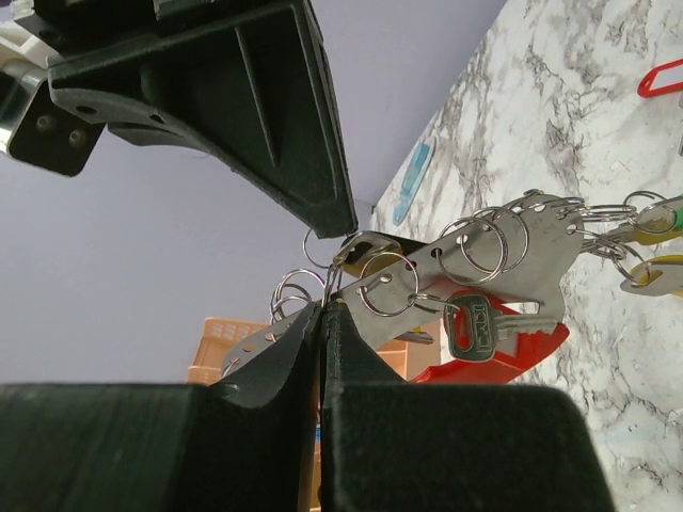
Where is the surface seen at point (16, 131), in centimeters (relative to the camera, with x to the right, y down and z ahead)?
(-14.4, -5.7, 18.1)

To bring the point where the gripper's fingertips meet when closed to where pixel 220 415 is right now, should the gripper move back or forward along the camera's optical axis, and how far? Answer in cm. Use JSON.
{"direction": "back", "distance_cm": 11.2}

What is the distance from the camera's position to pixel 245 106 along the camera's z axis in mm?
152

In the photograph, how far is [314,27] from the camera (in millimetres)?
150

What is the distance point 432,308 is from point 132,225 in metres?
0.76

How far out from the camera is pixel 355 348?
9.9cm

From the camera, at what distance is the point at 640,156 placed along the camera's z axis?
0.29 metres

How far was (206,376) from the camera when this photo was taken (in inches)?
25.27

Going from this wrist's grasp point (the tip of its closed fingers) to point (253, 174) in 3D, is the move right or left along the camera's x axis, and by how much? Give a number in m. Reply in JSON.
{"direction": "left", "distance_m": 0.026}

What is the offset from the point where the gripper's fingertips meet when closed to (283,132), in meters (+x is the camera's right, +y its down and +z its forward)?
(-0.015, -0.065, 0.001)

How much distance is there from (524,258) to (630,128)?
227 millimetres

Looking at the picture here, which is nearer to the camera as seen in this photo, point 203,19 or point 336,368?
point 336,368

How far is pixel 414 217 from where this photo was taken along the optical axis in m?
0.69

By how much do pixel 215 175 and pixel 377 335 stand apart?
2.717 ft

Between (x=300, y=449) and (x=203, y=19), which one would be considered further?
(x=203, y=19)

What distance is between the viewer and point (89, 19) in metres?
0.15

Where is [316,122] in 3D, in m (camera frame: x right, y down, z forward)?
(-0.010, -0.049, 0.148)

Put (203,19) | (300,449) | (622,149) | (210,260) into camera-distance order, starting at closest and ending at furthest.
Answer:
1. (300,449)
2. (203,19)
3. (622,149)
4. (210,260)

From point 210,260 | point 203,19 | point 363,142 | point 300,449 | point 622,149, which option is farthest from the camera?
point 363,142

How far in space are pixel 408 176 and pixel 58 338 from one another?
2.037 feet

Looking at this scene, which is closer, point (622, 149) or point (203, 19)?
point (203, 19)

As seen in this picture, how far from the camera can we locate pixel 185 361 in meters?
0.69

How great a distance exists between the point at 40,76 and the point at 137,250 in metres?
0.63

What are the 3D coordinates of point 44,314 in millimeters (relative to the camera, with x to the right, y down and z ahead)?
(-474, 83, 651)

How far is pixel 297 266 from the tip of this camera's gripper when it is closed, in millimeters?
714

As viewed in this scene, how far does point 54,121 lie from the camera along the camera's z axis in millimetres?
193

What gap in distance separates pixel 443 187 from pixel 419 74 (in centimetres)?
24.8
